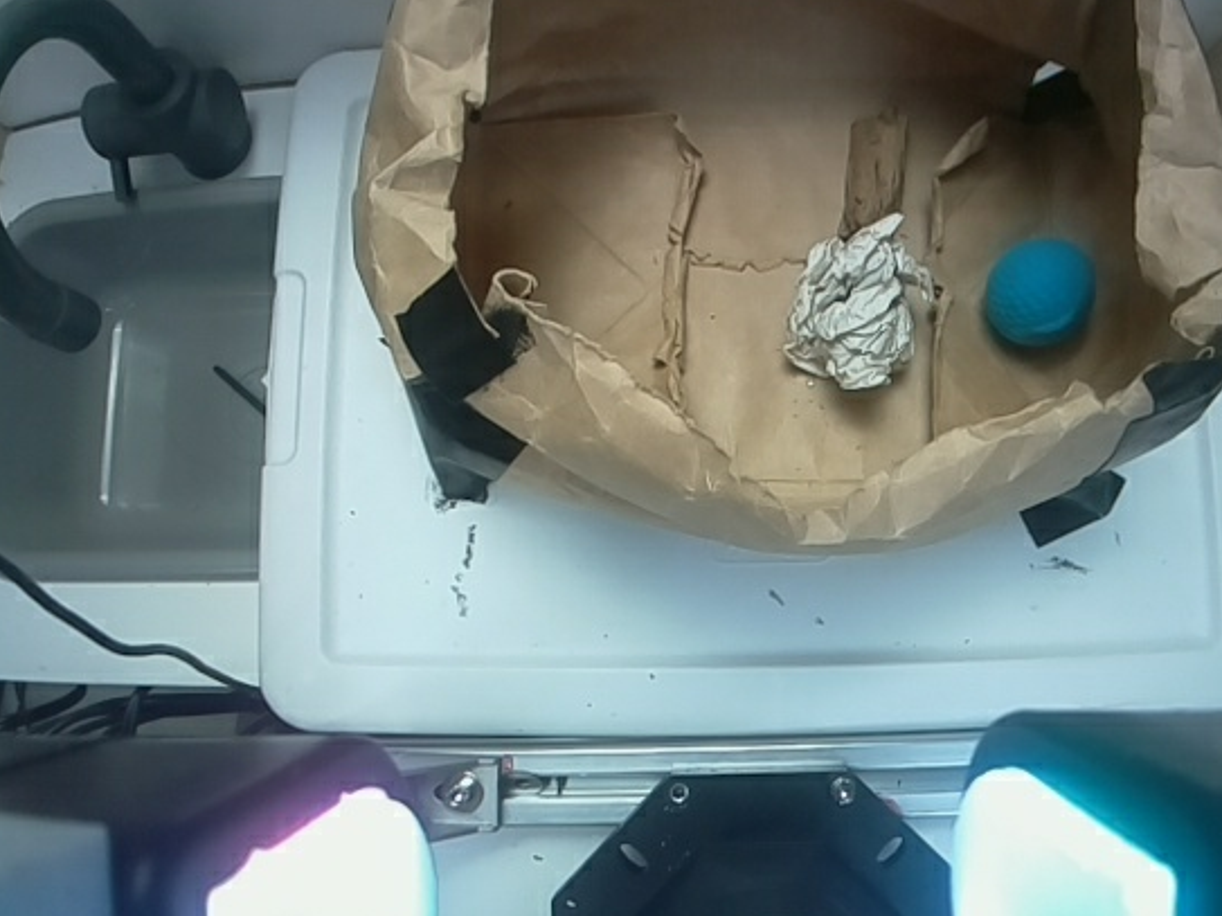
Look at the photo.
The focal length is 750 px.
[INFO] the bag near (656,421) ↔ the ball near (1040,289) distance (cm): 17.8
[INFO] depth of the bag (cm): 17.9
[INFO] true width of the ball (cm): 4.0
